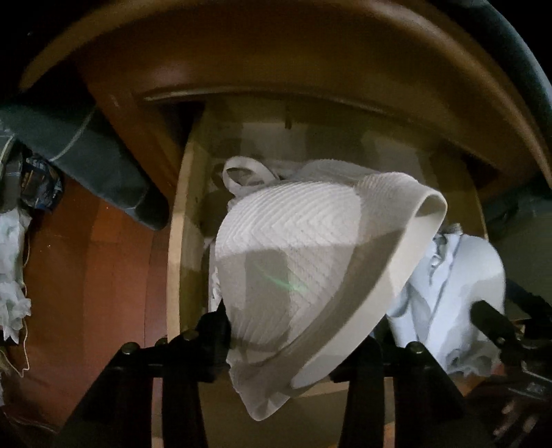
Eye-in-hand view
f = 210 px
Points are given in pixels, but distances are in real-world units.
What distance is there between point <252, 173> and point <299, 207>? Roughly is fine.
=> 14 centimetres.
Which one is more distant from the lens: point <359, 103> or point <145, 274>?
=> Point <145, 274>.
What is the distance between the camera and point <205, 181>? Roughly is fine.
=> 20 centimetres.
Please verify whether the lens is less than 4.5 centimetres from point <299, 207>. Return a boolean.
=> False
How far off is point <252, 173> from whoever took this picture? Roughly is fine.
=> 22 centimetres.
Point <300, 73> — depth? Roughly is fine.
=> 8 centimetres.
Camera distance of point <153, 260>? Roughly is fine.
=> 44 centimetres.
